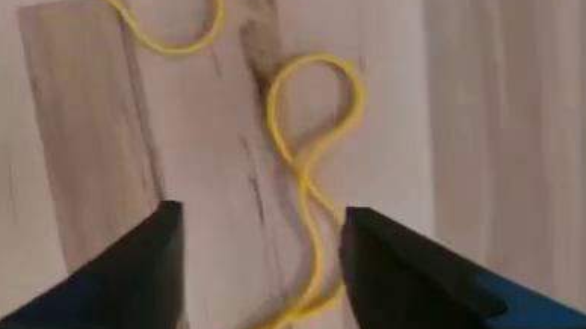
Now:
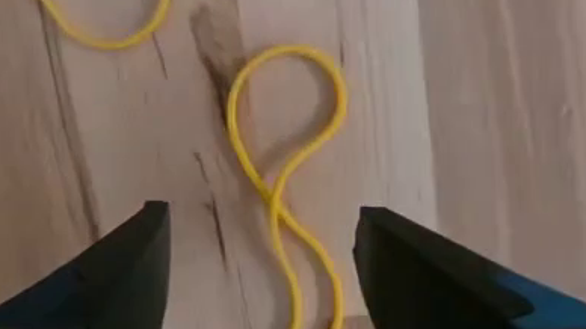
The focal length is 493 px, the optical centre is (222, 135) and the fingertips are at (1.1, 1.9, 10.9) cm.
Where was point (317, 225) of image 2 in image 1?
[336, 196]
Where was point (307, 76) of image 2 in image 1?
[332, 79]
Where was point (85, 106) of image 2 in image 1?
[155, 99]
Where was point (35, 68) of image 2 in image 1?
[115, 69]
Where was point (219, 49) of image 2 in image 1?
[262, 55]
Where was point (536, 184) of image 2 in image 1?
[515, 170]
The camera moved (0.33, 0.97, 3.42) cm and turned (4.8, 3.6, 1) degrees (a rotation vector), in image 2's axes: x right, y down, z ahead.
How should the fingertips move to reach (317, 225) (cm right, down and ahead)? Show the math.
Match in image 1: (336, 196)
Lens distortion: small
With the camera's turn undone = (336, 196) rotated by (-4.8, -3.6, -1) degrees = (307, 236)
Parallax in y = 236 - 225 = 11 px
Pixels from centre = 236 - 135 = 101 px
Depth = (focal length · move down - pixels from centre · move ahead) / parallax = (493 · 0.97 - 101 · 3.42) / 11 = (478.21 - 345.42) / 11 = 132.79 / 11 = 12.1 cm
Right of the camera = (x - centre x) · depth / focal length = (317 - 222) · 12.1 / 493 = 2.3 cm
Down from the camera = (y - centre y) · depth / focal length = (225 - 135) · 12.1 / 493 = 2.2 cm
From the fingertips = (right, down, depth) - fingertips = (2.3, 2.2, 12.1) - (1.1, 1.9, 10.9) = (1.2, 0.3, 1.2) cm
Is that point where the fingertips would close? maybe
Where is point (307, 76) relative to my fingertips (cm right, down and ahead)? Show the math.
Match in image 1: (332, 79)
Lens distortion: small
With the camera's turn undone = (332, 79) rotated by (-4.8, -3.6, -1) degrees = (299, 119)
Parallax in y = 119 - 76 = 43 px
Pixels from centre = 119 - 135 = -16 px
Depth = (focal length · move down - pixels from centre · move ahead) / parallax = (493 · 0.97 - (-16) · 3.42) / 43 = (478.21 - (-54.72)) / 43 = 532.93 / 43 = 12.4 cm
Right of the camera = (x - centre x) · depth / focal length = (307 - 222) · 12.4 / 493 = 2.1 cm
Down from the camera = (y - centre y) · depth / focal length = (76 - 135) · 12.4 / 493 = -1.5 cm
From the fingertips = (right, down, depth) - fingertips = (2.1, -1.5, 12.4) - (1.1, 1.9, 10.9) = (1.0, -3.4, 1.5) cm
Is that point where the fingertips would close? no
